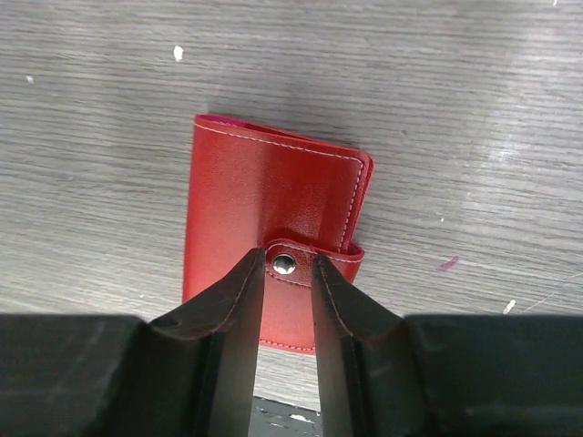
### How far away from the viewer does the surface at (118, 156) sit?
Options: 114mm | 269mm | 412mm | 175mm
175mm

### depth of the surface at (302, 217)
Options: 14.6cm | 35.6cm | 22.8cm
14.6cm

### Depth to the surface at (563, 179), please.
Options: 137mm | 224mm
137mm

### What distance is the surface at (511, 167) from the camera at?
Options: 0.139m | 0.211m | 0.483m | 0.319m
0.139m

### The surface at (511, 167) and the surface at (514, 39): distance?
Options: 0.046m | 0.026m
0.046m

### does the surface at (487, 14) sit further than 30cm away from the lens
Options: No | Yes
No

